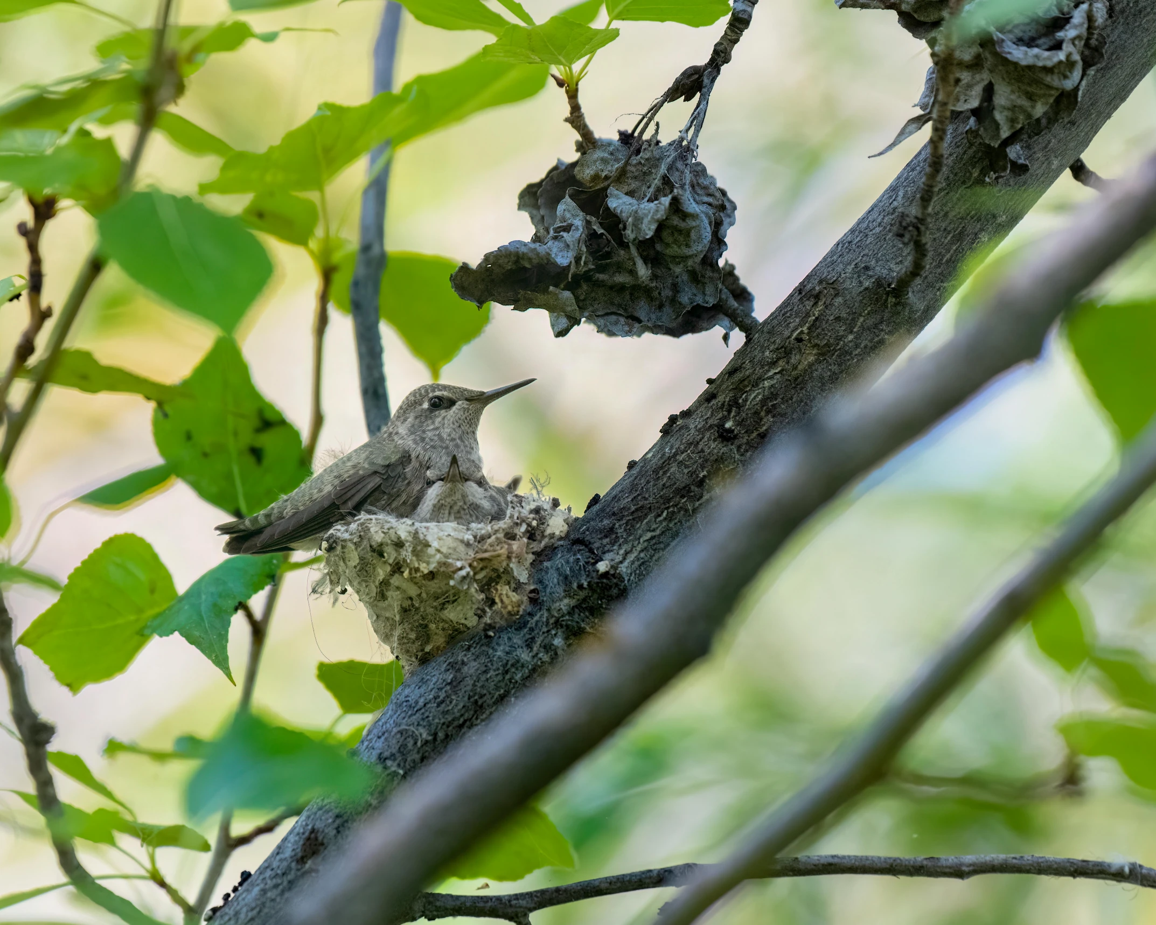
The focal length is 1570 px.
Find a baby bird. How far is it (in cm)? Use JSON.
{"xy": [464, 499], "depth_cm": 46.6}
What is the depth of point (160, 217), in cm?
26.4
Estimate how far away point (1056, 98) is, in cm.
31.8
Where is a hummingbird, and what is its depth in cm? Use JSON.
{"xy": [376, 472], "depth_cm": 46.5}
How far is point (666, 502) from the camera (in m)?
0.333
